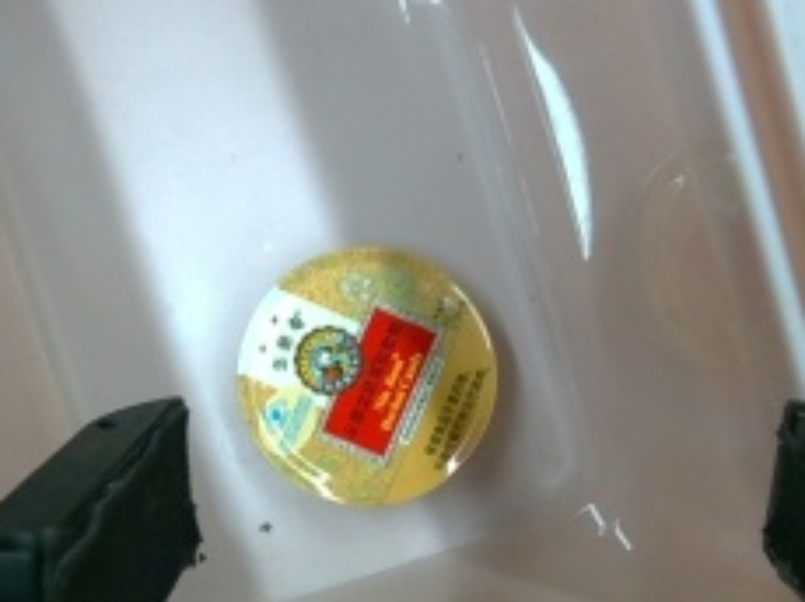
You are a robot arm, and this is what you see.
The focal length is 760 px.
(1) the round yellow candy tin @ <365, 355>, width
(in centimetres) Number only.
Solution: 6.8
